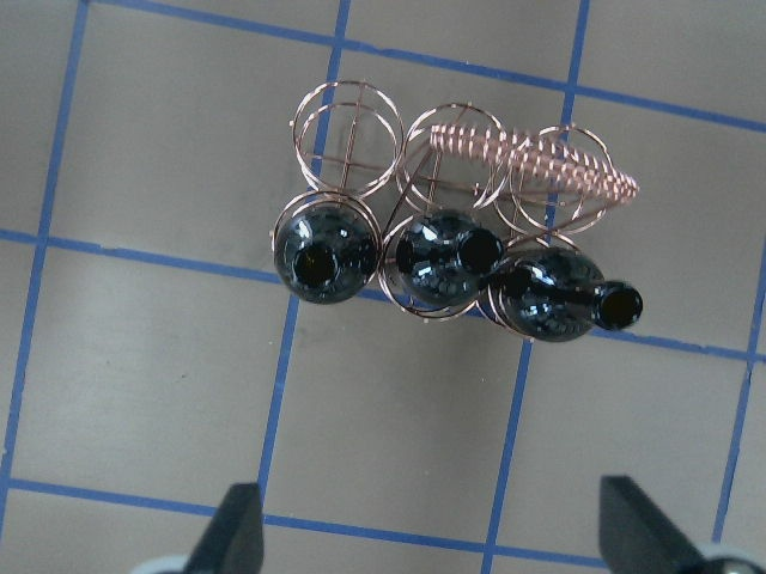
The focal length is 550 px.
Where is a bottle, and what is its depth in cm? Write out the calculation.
Pixel: (552, 295)
Endpoints: (557, 248), (574, 337)
Span in the image = √((574 − 557)² + (337 − 248)²) = 91 px
Real span ≈ 6.5 cm
Distance from the camera = focal length × real span / span in the image = 550 × 6.5 / 91 = 39.3 cm
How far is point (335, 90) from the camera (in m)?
0.537
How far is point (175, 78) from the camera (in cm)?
52.7
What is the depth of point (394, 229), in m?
0.524
